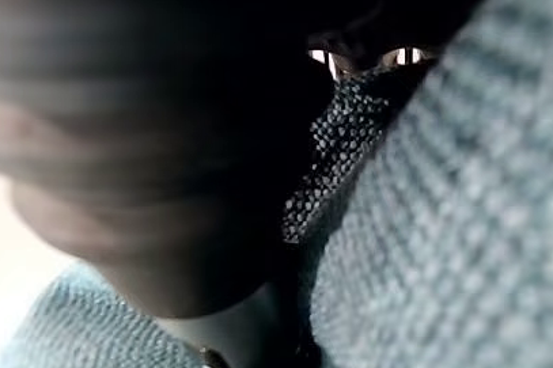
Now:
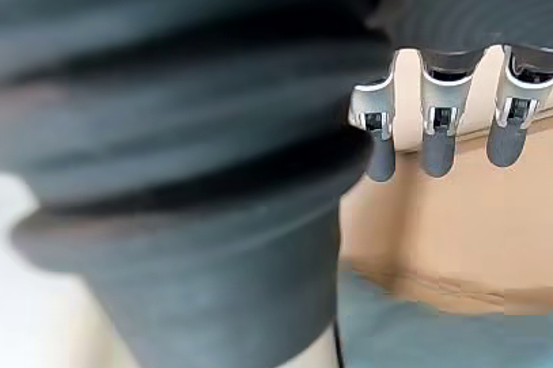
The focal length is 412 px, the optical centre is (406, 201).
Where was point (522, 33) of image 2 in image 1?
moved
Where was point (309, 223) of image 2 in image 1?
on the gripper
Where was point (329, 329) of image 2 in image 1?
on the gripper
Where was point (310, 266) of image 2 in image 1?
on the gripper
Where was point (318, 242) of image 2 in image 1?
on the gripper
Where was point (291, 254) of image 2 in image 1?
on the gripper
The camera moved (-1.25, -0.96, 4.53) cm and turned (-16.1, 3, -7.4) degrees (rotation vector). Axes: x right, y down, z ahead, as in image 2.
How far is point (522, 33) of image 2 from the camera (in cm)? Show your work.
Same point in image 1: it moved, so can't triangulate
Depth ≈ 8.1 cm
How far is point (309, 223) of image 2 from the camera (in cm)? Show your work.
Same point in image 1: it moves with the camera, so can't triangulate
Depth ≈ 6.2 cm
